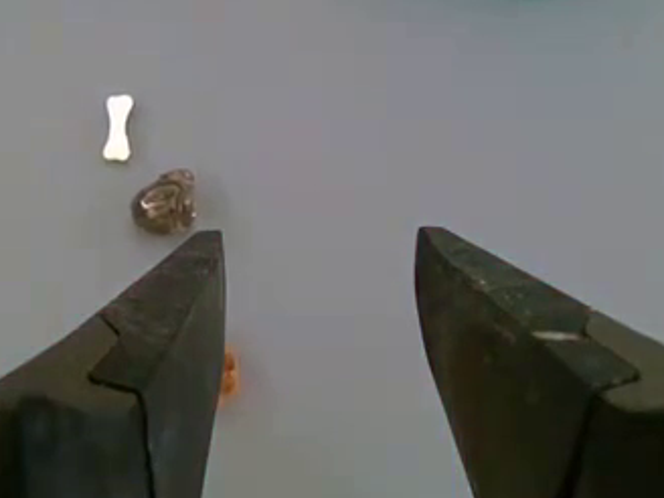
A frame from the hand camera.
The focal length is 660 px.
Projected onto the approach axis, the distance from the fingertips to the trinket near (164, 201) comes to 104 mm.
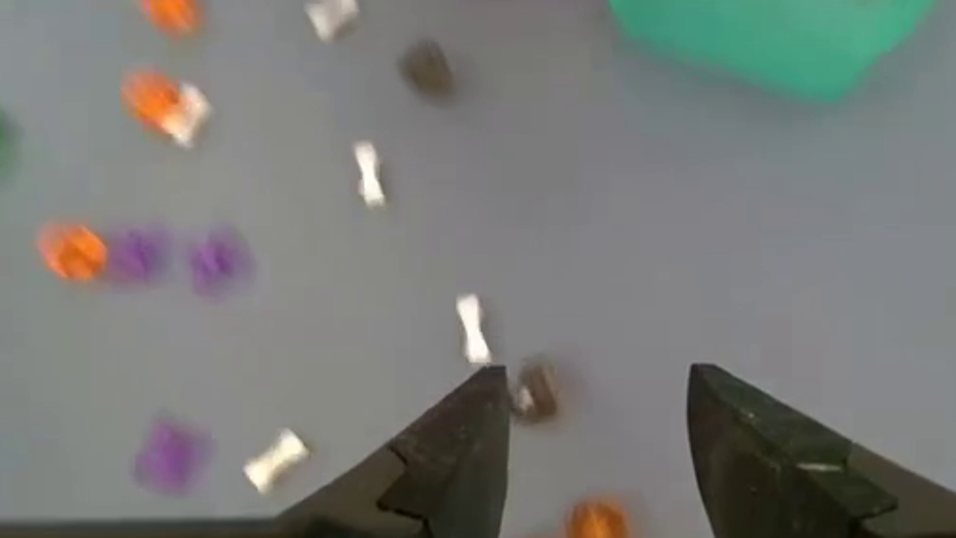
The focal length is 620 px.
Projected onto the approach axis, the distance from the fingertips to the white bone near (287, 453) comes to 114 mm.
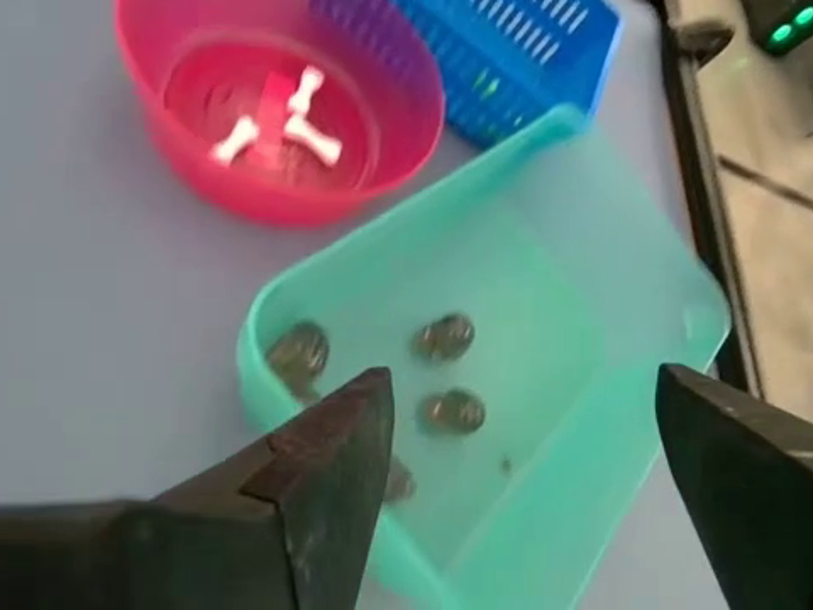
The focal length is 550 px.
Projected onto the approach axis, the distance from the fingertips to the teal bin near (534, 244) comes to 189 mm.
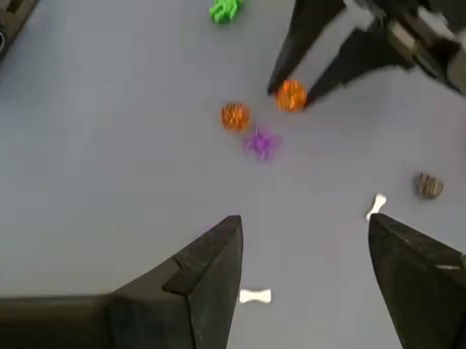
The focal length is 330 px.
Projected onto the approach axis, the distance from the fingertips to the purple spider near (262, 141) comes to 165 mm.
